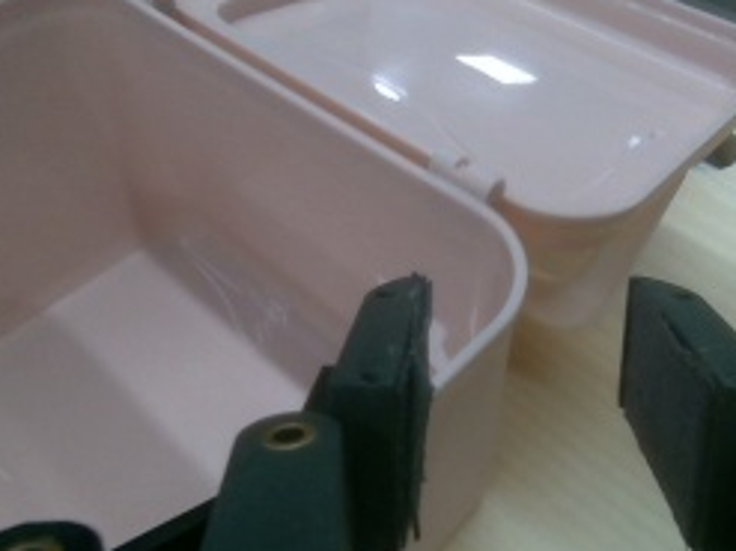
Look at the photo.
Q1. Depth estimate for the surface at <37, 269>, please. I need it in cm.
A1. 30.2 cm.

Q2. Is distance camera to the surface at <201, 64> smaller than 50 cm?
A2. Yes.

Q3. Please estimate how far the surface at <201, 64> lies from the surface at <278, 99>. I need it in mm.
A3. 40 mm.

